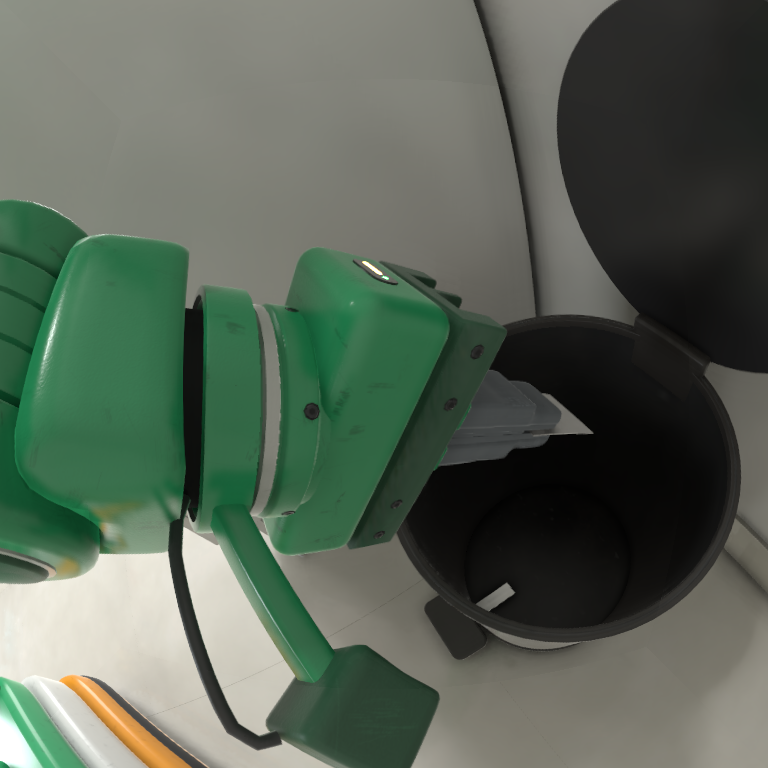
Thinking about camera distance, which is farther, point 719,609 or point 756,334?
point 719,609

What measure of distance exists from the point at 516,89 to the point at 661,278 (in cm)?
25.4

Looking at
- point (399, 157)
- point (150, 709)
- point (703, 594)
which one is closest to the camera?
point (399, 157)

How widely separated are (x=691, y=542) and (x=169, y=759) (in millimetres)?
683

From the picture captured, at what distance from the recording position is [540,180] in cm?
37.6

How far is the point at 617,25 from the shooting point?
0.127 m

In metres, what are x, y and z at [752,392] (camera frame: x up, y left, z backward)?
(-0.008, -0.360, -0.258)

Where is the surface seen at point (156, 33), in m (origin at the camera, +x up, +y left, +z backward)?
(0.254, 0.165, -0.164)

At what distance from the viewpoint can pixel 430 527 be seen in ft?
1.089

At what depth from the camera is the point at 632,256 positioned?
0.236 metres

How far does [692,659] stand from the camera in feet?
0.985

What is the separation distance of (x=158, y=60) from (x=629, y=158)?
33.7 centimetres

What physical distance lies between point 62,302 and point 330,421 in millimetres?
69

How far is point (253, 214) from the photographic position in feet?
0.951

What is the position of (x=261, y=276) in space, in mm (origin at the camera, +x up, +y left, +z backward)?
(96, 109, -325)

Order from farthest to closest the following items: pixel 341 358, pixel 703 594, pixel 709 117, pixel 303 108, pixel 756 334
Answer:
pixel 703 594 > pixel 303 108 > pixel 756 334 > pixel 709 117 > pixel 341 358

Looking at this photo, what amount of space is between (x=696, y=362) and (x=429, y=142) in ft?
0.987

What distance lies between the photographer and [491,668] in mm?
405

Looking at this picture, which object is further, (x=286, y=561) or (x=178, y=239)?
(x=286, y=561)

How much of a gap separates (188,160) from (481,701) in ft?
2.177

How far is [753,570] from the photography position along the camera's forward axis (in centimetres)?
31.7

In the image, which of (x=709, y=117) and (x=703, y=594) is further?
(x=703, y=594)

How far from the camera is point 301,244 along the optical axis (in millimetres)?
326
